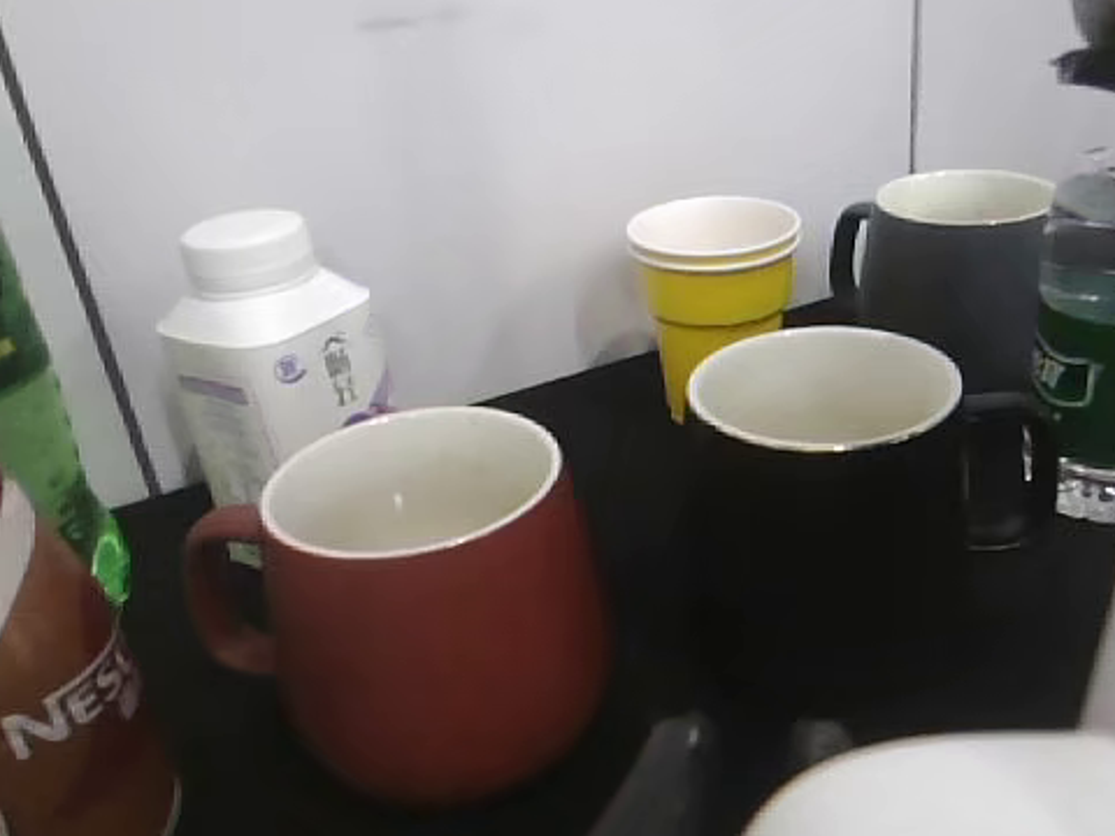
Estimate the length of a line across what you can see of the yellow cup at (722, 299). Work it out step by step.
Real span ~ 6.0 cm
Edges: (653, 317), (792, 282)
Apparent span = sqrt((792 - 653)**2 + (317 - 282)**2) = 143 px
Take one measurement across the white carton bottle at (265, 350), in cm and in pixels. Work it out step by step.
Real span ~ 6.5 cm
Edges: (174, 376), (373, 321)
Apparent span = sqrt((373 - 174)**2 + (376 - 321)**2) = 206 px
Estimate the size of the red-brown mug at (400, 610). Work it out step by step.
Real span ~ 10.7 cm
Edges: (347, 428), (457, 802)
Apparent span = sqrt((457 - 347)**2 + (802 - 428)**2) = 390 px
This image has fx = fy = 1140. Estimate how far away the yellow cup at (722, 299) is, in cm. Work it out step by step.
Depth = focal length * real span / apparent span = 1140 * 6.0 / 143 = 47.8 cm
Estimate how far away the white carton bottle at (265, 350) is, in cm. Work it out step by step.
Depth = focal length * real span / apparent span = 1140 * 6.5 / 206 = 36.0 cm
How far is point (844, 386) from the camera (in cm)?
35.8
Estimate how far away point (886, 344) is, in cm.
35.2
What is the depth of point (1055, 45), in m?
0.643
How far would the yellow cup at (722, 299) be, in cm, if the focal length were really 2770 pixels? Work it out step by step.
Depth = focal length * real span / apparent span = 2770 * 6.0 / 143 = 116.2 cm
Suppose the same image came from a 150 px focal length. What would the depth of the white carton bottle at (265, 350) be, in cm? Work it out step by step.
Depth = focal length * real span / apparent span = 150 * 6.5 / 206 = 4.7 cm
